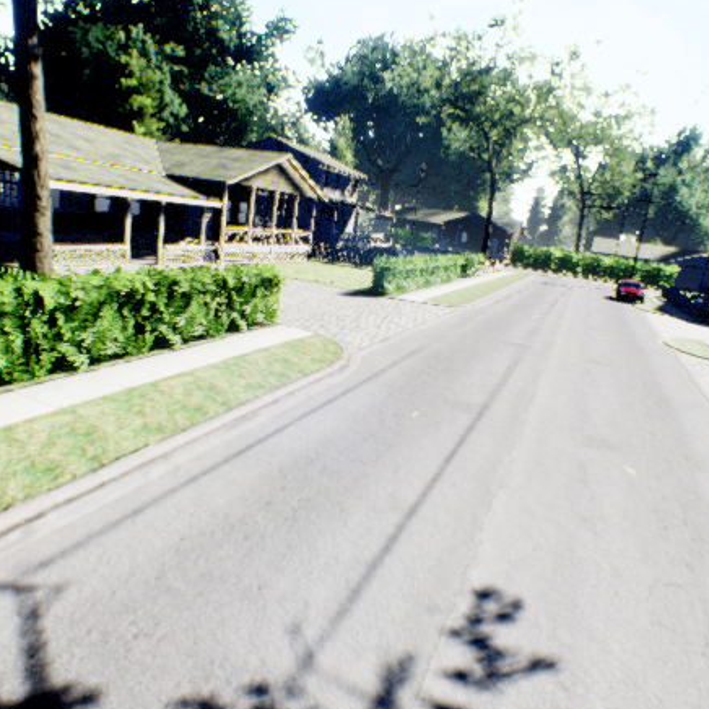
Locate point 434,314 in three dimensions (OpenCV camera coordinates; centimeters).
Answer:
(348, -176, 2217)

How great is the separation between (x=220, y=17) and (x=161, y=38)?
24.5 feet

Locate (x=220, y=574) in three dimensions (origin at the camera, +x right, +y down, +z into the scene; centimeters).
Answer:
(-133, 218, 532)

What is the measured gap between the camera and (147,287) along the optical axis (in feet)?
37.4

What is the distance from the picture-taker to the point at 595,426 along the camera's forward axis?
11.1 meters

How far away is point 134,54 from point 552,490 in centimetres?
5576

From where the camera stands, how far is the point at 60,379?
9404 mm

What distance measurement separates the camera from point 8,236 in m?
20.3

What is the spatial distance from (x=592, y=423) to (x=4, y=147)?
23593mm

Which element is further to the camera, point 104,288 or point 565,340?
point 565,340

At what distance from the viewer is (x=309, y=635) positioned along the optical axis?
4.73 m

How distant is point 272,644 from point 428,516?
112 inches

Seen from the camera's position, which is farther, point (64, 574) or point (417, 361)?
point (417, 361)

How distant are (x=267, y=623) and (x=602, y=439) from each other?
8050 mm

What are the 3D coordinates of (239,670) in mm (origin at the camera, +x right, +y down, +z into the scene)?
(-907, 2508, 4293)

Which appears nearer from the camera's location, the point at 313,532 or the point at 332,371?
the point at 313,532

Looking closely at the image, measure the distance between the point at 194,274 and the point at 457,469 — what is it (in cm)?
774

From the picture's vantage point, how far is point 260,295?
15.0 m

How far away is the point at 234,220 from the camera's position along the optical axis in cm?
3691

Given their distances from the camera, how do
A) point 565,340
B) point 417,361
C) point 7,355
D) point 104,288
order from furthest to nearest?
point 565,340
point 417,361
point 104,288
point 7,355

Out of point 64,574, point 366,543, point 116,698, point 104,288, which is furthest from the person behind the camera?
point 104,288

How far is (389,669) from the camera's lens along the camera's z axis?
14.7 feet

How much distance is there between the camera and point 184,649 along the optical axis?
4418mm
